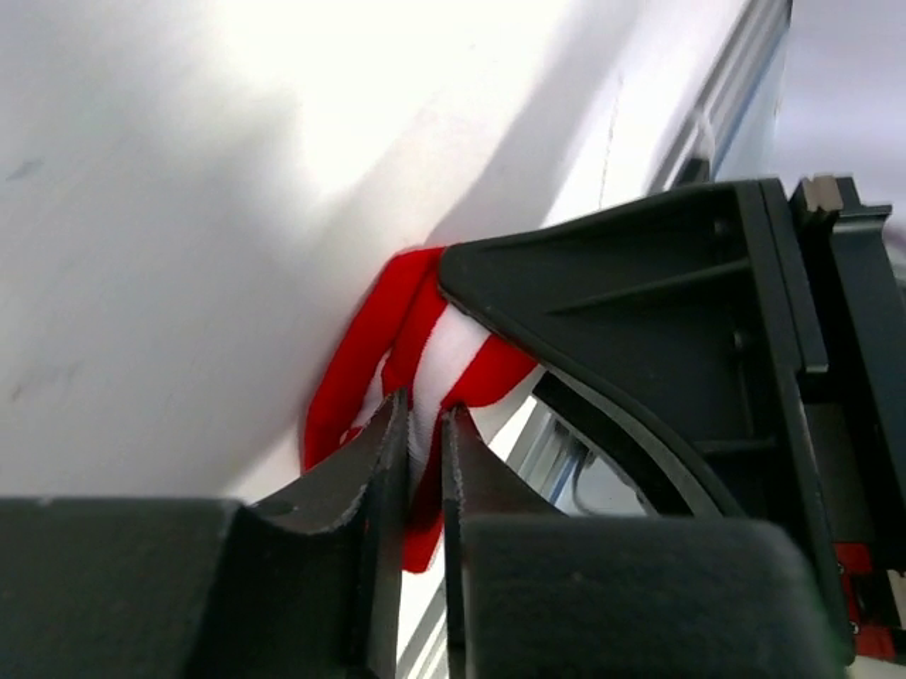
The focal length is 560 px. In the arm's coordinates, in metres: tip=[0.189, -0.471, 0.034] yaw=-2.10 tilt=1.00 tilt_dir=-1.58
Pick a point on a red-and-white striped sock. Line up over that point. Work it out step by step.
Red-and-white striped sock: pixel (411, 340)
Going straight down, the gripper lands at: (428, 408)
Offset right in the image: about 0.004 m
Offset up in the image: about 0.016 m
Image right, in the arm's axes = (cos(yaw), sin(yaw)) = (cos(-2.10), sin(-2.10)) = (-0.505, -0.863)
Image up, in the arm's axes = (-sin(yaw), cos(yaw)) = (0.863, -0.505)
Move = offset right * image right + offset up * image up = 0.004 * (-0.505, -0.863) + 0.016 * (0.863, -0.505) = (0.012, -0.012) m
New position = tip + move = (0.189, -0.471) + (0.012, -0.012) = (0.201, -0.483) m
Length of the move = sqrt(0.012^2 + (-0.012)^2) = 0.017 m
Lined up already (within 0.02 m)? 0.017 < 0.02, so yes
